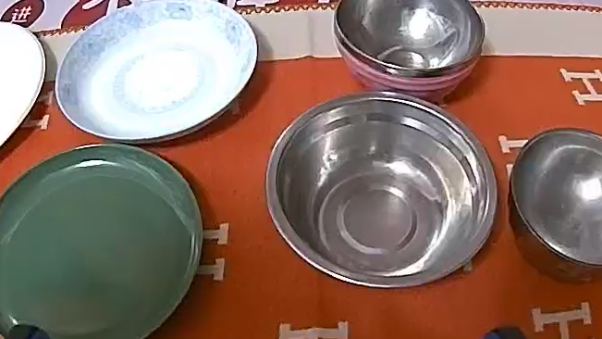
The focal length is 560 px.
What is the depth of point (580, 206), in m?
0.351
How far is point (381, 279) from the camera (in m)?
0.322
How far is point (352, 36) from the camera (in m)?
0.440
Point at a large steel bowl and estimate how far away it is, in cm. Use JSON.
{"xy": [382, 188], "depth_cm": 40.8}
